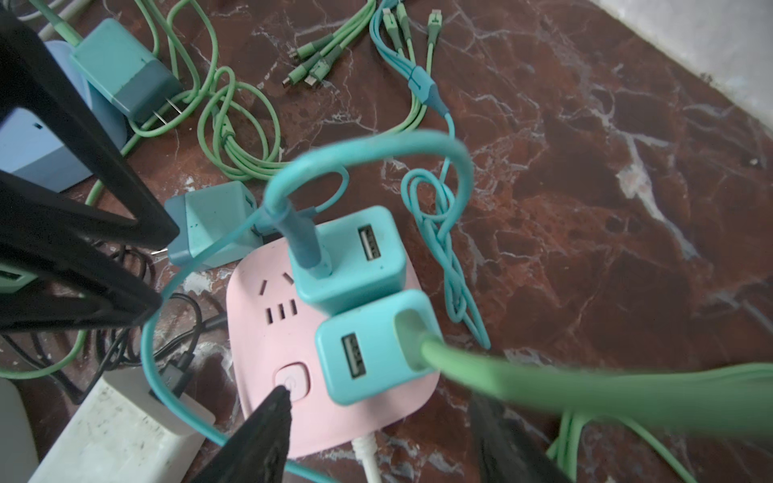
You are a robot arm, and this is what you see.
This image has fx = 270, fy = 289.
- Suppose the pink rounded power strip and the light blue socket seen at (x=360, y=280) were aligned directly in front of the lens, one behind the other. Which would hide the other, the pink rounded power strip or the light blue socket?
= the light blue socket
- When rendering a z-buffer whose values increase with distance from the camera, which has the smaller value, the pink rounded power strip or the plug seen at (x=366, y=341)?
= the plug
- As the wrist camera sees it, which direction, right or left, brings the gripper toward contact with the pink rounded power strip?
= left
